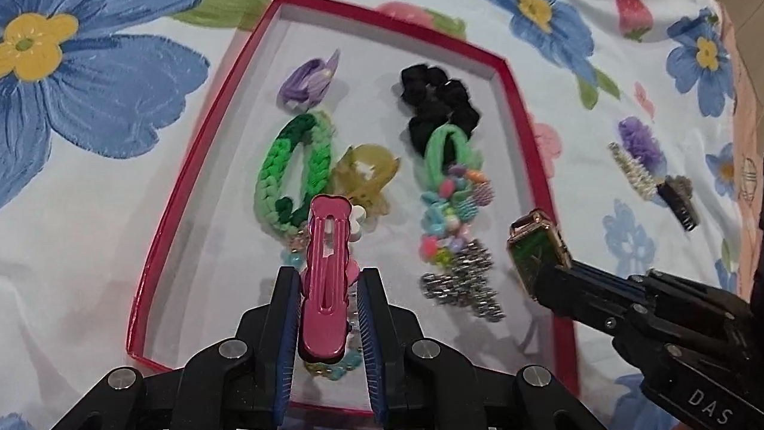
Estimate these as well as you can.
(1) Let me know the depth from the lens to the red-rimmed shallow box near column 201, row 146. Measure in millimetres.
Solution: 179mm.
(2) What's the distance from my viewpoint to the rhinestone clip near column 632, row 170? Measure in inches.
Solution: 13.0in.
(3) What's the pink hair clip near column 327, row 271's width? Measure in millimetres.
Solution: 15mm.
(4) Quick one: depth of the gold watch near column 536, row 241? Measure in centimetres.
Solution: 14.0cm.
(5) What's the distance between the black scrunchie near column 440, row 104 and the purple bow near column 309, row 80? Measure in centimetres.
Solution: 9.1cm.
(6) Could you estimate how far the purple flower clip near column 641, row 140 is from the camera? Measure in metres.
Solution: 0.352m.
